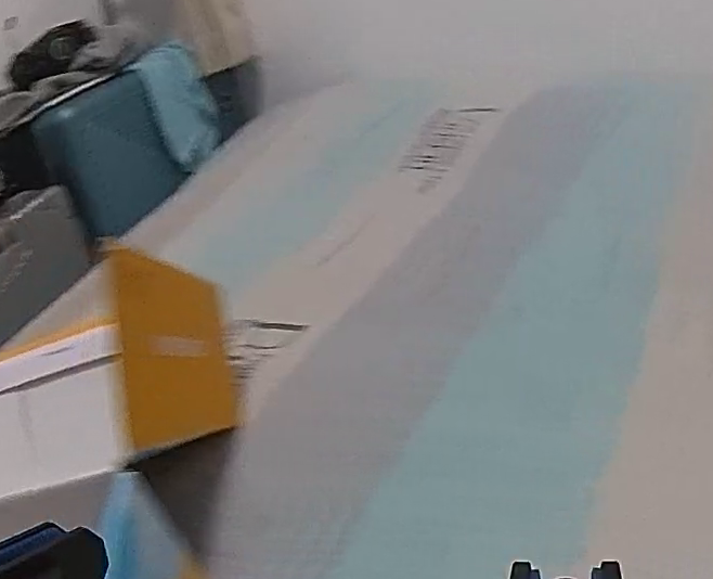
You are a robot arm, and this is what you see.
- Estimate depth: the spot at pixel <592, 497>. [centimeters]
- I'd say 38.0 cm.
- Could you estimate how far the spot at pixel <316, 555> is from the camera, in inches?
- Around 15.8 in.
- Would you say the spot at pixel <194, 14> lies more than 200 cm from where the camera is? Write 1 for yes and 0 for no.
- 0
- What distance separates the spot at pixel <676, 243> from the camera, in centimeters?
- It's 63.4 cm away.
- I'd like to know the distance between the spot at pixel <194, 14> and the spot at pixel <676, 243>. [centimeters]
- Just about 103.8 cm.
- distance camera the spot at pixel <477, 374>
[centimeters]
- It's roughly 52.6 cm from the lens.
